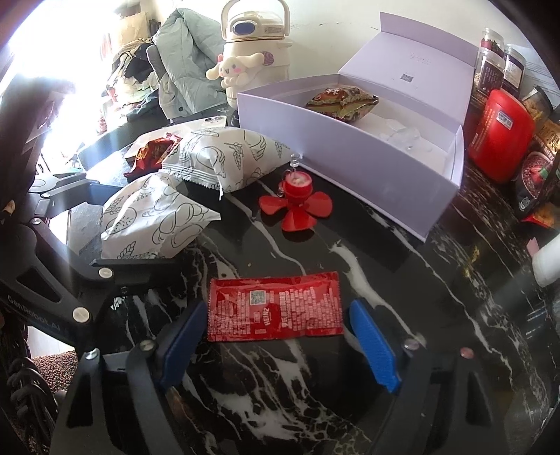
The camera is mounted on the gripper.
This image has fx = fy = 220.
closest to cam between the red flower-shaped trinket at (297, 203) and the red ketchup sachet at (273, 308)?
the red ketchup sachet
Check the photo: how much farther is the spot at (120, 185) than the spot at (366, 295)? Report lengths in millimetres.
72mm
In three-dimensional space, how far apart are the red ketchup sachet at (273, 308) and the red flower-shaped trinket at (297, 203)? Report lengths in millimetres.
76mm
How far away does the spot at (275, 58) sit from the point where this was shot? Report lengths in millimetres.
200mm
